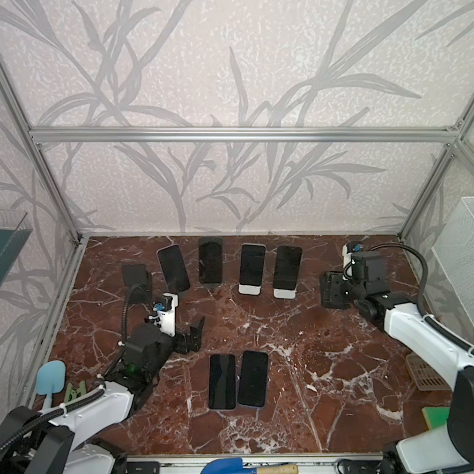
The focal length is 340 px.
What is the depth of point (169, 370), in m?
0.930
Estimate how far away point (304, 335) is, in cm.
99.5
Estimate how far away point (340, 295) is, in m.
0.834
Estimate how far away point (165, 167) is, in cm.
107.9
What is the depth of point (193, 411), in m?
0.855
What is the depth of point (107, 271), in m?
1.145
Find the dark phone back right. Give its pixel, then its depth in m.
(286, 282), 1.051 m
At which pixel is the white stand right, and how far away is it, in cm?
(278, 293), 107.5 cm
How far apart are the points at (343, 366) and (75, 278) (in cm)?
86.4
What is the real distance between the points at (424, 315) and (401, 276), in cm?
62.8
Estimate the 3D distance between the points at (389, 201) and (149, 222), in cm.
85.3
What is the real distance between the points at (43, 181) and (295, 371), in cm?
93.6
